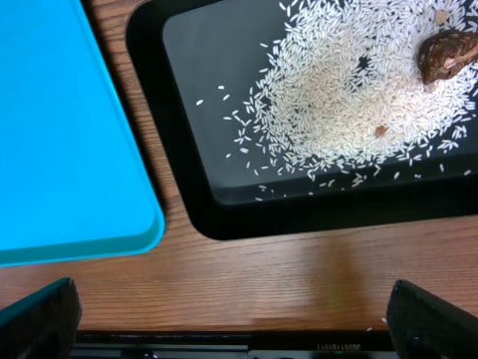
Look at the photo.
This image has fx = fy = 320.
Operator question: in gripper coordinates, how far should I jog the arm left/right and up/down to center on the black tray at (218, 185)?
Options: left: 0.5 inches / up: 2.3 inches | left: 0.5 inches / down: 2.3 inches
left: 0.5 inches / down: 2.3 inches
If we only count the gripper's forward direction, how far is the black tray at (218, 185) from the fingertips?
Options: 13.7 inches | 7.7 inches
7.7 inches
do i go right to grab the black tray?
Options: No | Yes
No
